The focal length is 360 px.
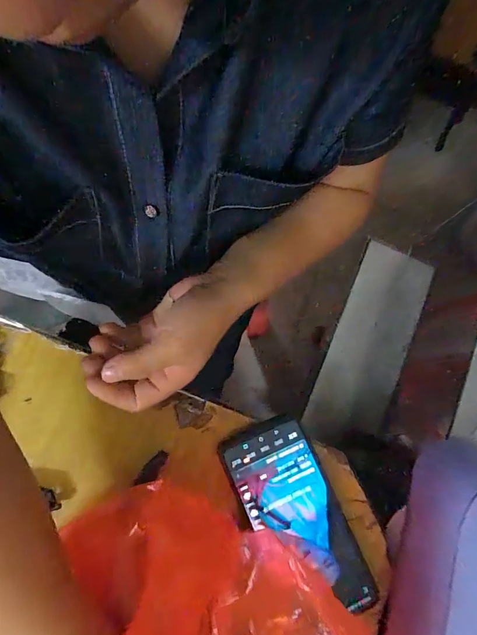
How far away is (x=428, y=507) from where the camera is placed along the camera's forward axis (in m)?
0.297

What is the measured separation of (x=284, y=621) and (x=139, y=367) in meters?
0.202

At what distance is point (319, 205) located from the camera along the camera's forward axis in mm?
322

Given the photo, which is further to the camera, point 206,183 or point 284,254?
point 284,254

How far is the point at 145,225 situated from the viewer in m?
0.262

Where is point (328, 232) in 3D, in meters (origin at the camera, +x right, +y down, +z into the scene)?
(0.082, -0.078, 0.330)

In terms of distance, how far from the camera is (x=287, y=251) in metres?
0.313

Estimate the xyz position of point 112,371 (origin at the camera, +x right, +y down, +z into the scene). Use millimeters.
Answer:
(-83, 36, 237)

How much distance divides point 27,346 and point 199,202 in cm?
21.5

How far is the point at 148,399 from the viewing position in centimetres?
25.6

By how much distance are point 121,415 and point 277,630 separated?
0.200 metres

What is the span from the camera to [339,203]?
1.093 ft

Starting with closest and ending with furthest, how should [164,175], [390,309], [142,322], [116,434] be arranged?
[164,175] < [142,322] < [116,434] < [390,309]

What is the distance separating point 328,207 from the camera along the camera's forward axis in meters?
0.327

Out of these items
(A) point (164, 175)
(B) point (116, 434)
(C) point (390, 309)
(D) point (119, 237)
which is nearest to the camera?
(A) point (164, 175)

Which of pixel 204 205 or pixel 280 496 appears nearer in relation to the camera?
pixel 204 205

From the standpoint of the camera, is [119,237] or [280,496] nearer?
[119,237]

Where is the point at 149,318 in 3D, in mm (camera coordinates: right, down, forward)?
(-72, 1, 291)

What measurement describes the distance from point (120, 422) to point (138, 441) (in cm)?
2.4

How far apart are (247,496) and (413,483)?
0.482ft

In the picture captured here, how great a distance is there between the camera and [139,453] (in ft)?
1.043

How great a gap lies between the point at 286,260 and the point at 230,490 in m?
0.201

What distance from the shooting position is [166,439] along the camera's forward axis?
1.059 feet
